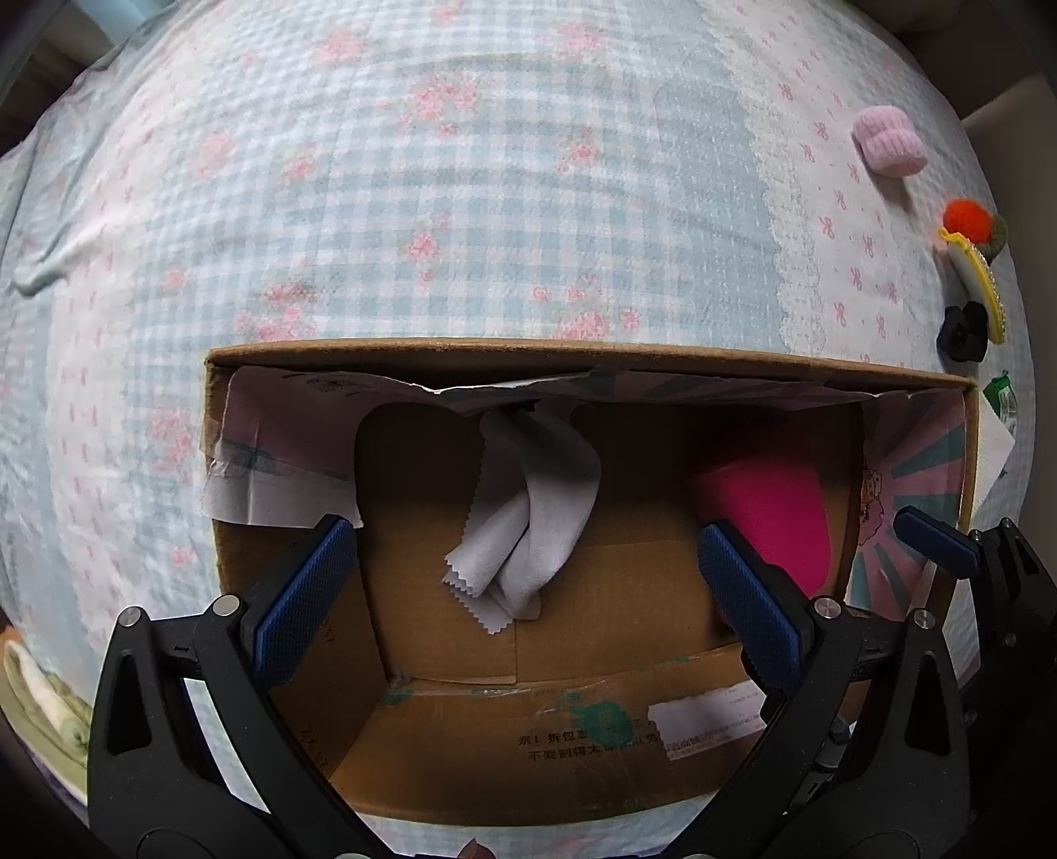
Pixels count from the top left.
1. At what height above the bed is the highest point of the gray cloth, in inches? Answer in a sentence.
The top of the gray cloth is 1.7 in above the bed.
